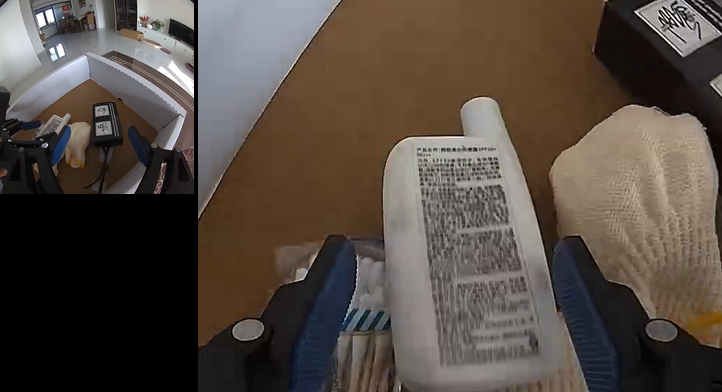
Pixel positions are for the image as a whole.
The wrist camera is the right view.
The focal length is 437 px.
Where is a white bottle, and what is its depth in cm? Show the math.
Position in the image: (468, 268)
Edges: (386, 260), (540, 237)
Size in the image = √((540 − 386)² + (260 − 237)²) = 156 px
Actual size ≈ 4.6 cm
Depth = focal length × actual size ÷ size in the image = 437 × 4.6 ÷ 156 = 12.9 cm
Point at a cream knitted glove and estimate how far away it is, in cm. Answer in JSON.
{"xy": [645, 211], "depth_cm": 12.9}
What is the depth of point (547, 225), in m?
0.166
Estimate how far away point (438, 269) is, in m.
0.119
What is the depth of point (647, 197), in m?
0.130
